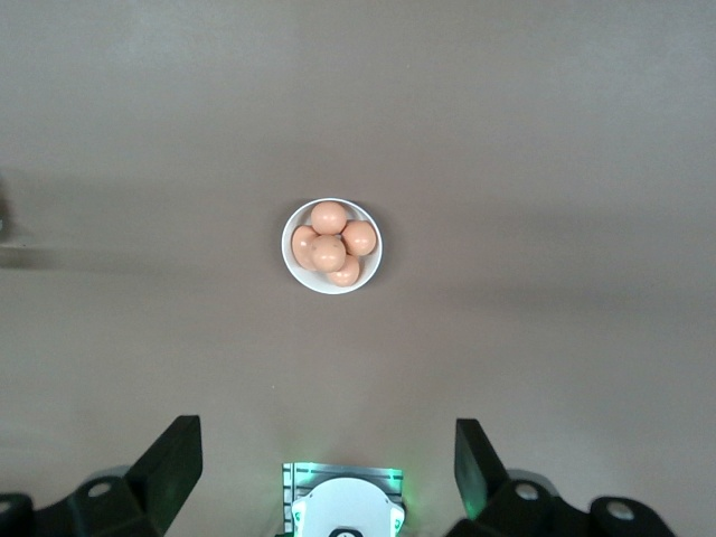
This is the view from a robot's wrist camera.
From where this photo was taken, how far away is the round white bowl? Round it. Around 0.54 m
I'm wondering how far the orange-brown egg at pixel <327, 246> is from the round white bowl at pixel <314, 280>. Round it. Around 0.07 m
What would you say the width of the orange-brown egg at pixel <327, 246> is? Round it. Around 0.04 m
